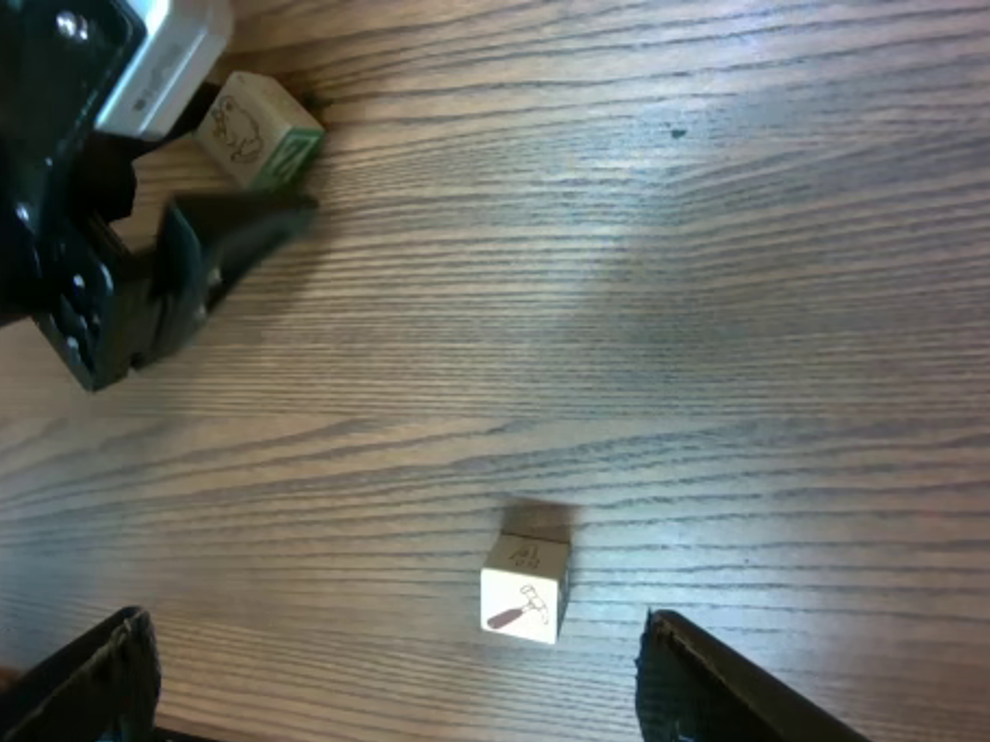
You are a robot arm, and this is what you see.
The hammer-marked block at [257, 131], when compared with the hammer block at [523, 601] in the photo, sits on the left.
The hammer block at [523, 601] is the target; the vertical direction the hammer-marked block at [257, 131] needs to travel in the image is down.
